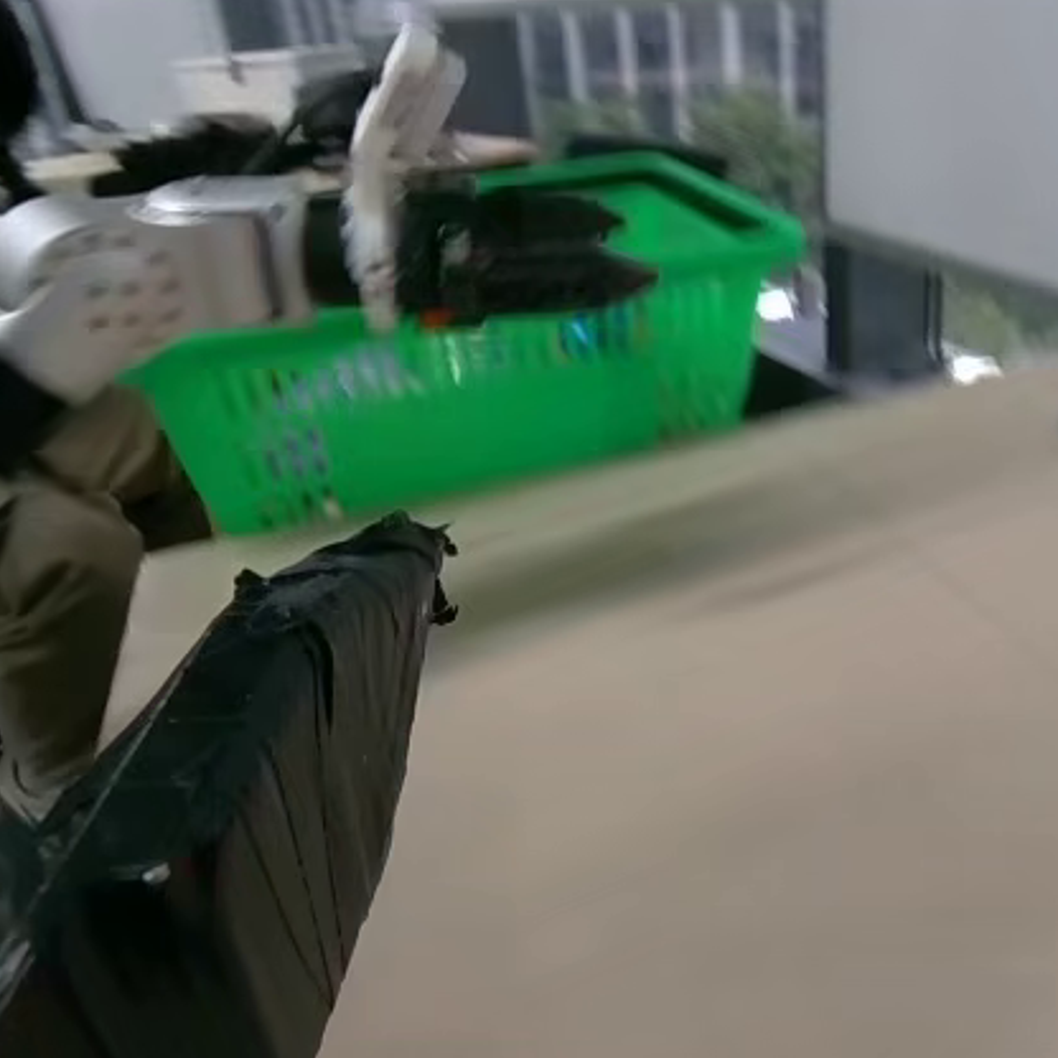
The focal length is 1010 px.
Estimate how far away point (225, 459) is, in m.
0.519
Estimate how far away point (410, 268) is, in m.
0.369
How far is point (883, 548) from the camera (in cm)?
47.9
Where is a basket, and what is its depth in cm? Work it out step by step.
Pixel: (326, 420)
Edge pixels: (158, 409), (799, 256)
Apparent size = sqrt((799 - 158)**2 + (409 - 256)**2) = 659 px
Actual size ~ 33.9 cm
Distance from the camera = focal length * actual size / apparent size = 1010 * 33.9 / 659 = 52.0 cm
